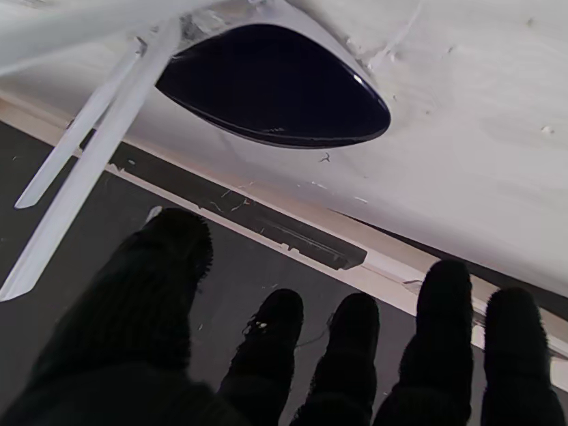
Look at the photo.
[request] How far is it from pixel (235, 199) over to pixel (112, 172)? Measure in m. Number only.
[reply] 0.238
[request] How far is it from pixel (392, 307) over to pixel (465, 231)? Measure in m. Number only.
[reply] 0.211
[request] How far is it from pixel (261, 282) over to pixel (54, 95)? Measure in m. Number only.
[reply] 0.413
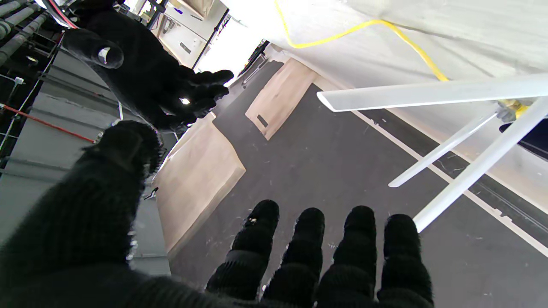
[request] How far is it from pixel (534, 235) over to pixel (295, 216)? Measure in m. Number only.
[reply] 0.526
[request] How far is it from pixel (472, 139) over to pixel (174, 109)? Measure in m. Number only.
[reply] 0.512
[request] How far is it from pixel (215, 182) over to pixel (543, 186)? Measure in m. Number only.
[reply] 0.921
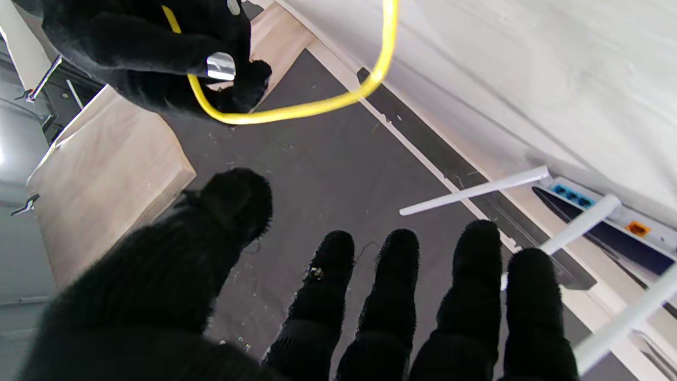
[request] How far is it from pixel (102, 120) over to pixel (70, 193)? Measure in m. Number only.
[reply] 0.230
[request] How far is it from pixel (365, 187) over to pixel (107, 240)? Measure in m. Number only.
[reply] 0.717
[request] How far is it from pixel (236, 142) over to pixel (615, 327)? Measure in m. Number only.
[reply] 0.782
